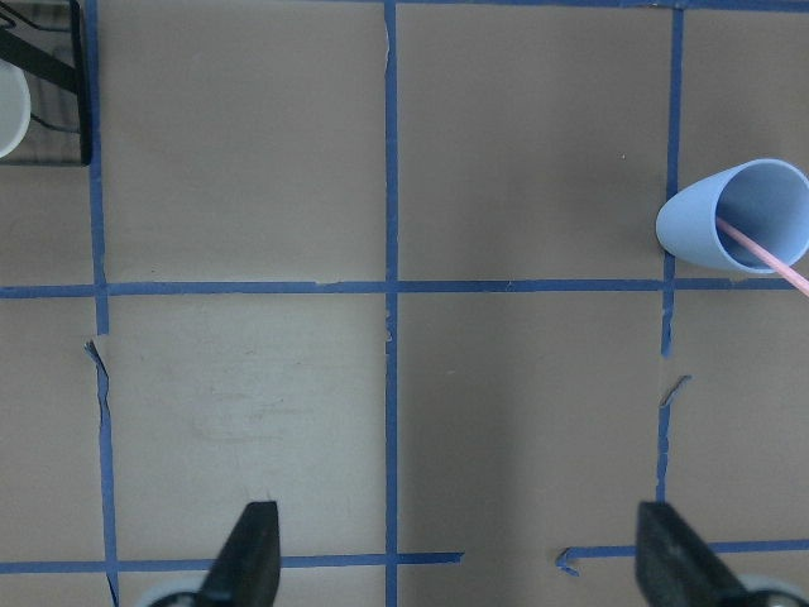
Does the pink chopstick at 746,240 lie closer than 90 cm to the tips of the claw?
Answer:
yes
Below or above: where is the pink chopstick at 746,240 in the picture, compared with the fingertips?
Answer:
above
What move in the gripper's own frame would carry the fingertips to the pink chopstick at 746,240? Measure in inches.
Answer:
9.4 right, 2.9 up, 11.4 forward
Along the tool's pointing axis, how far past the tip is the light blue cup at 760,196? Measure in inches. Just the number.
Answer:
12.0
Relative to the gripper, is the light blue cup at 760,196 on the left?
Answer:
no
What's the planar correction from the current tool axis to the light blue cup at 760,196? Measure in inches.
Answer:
10.1 right, 4.2 up
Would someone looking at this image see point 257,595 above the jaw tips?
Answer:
no
